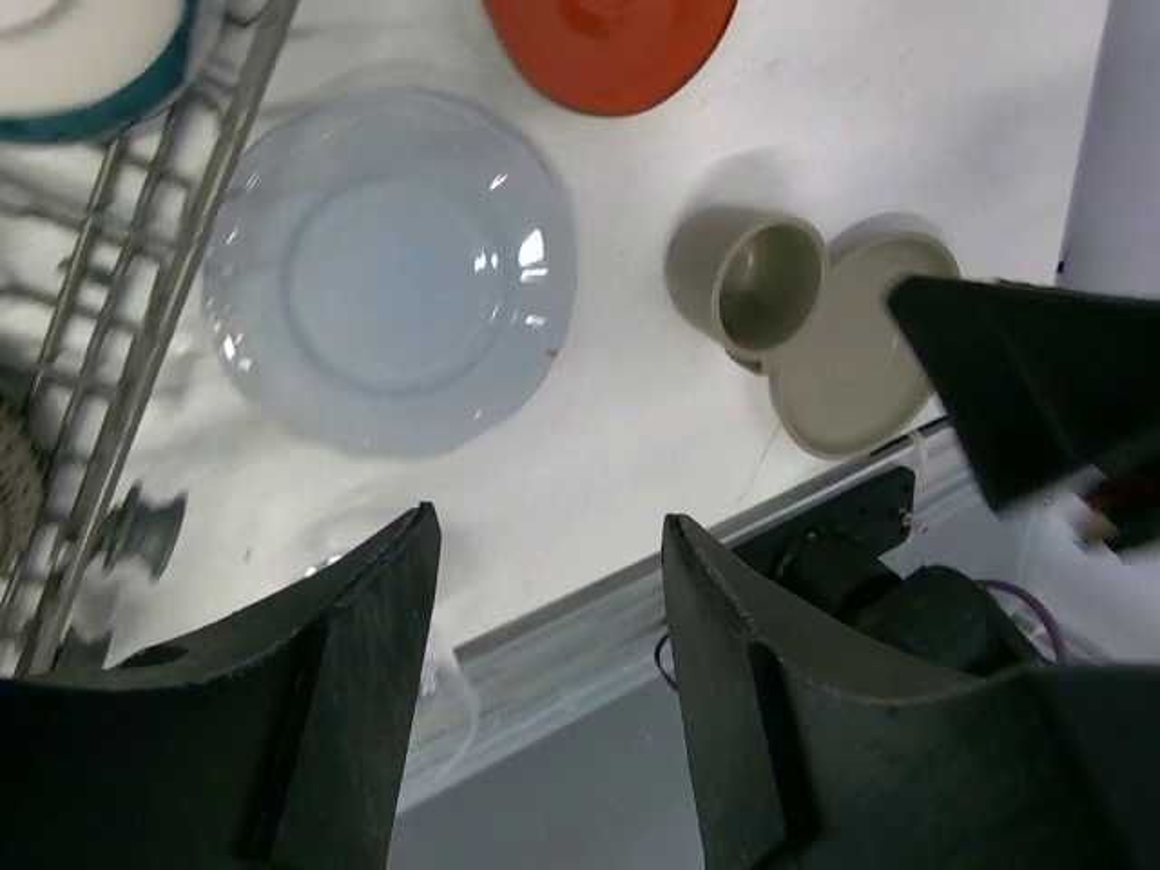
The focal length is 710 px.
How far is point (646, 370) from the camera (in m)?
0.377
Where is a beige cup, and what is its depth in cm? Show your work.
Location: (758, 298)
Edges: (676, 232), (808, 314)
Size in the image = sqrt((808 - 676)^2 + (314 - 232)^2) = 155 px
True size ≈ 7.6 cm
Depth = focal length * true size / size in the image = 710 * 7.6 / 155 = 34.8 cm
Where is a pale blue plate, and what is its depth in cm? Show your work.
Location: (392, 252)
Edges: (330, 442), (457, 99)
Size in the image = sqrt((457 - 330)^2 + (442 - 99)^2) = 366 px
True size ≈ 14.9 cm
Depth = focal length * true size / size in the image = 710 * 14.9 / 366 = 28.9 cm
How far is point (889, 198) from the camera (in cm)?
39.9
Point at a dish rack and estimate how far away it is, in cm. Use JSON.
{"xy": [82, 397], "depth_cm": 26.3}
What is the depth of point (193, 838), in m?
0.062
